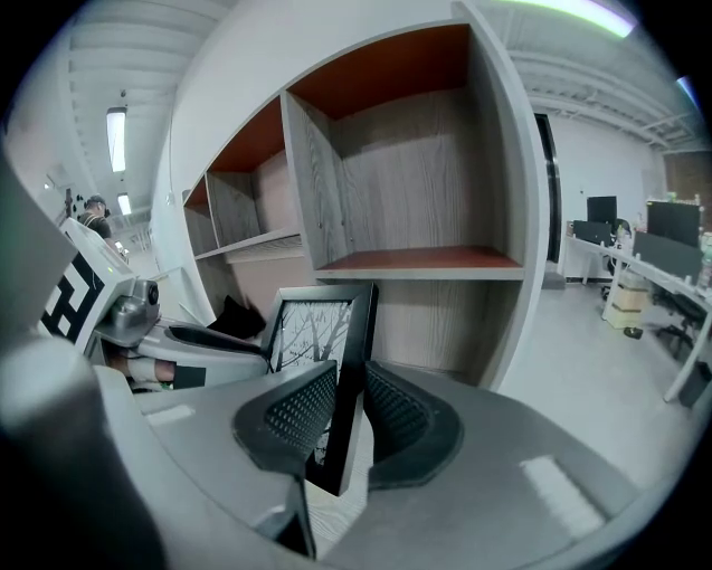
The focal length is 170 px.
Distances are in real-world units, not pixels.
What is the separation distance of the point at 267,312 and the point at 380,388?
60.4cm

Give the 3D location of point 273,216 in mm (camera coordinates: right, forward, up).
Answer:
(-218, 399, 181)

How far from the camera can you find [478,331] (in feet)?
0.897

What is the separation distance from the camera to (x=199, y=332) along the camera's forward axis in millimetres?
123

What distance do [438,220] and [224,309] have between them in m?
0.790

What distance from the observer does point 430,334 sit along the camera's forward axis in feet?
1.064

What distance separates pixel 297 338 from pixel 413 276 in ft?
0.413

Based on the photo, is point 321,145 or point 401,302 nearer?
point 321,145

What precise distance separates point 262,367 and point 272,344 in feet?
0.084

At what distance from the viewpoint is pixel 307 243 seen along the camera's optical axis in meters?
0.215

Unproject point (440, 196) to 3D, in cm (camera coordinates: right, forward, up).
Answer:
(13.4, 23.1, 13.9)

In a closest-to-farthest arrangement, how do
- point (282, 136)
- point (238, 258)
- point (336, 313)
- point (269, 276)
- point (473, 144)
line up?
point (336, 313)
point (473, 144)
point (282, 136)
point (269, 276)
point (238, 258)

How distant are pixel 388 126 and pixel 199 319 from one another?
87.67 inches

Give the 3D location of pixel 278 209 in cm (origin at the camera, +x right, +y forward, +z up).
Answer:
(-19.5, 38.2, 19.1)

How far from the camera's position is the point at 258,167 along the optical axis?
1.184ft

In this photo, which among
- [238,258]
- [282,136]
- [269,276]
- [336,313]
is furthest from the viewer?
[238,258]

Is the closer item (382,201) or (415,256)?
(415,256)

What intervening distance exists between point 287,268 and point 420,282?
33.8 centimetres

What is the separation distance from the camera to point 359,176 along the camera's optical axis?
0.272 metres

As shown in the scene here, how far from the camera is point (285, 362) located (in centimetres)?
13.7

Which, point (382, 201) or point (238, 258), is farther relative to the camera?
point (238, 258)

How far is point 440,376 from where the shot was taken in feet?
1.077

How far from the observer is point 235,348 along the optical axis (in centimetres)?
14.1
